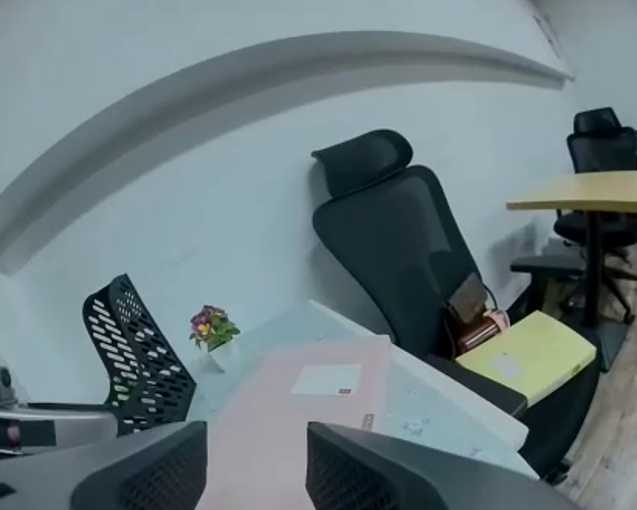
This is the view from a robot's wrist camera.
How much more distant from the viewpoint is the point at (323, 343) than the point at (330, 450), in m?
Roughly 0.300 m

Depth ordering question: the point at (306, 109) in front of the point at (355, 492) relative to the camera? True or false?
False

The point at (366, 231) and the point at (219, 496): which of them is farther from the lens?
The point at (366, 231)

Roughly how far is the point at (323, 343) from the point at (306, 109) in the actual scene, in m?
Roughly 0.766 m

What's the camera depth reading for the point at (227, 186), in m?
Roughly 0.682 m

Distance between the point at (219, 496) and the point at (330, 450) please
Answer in m.
Roughly 0.186 m

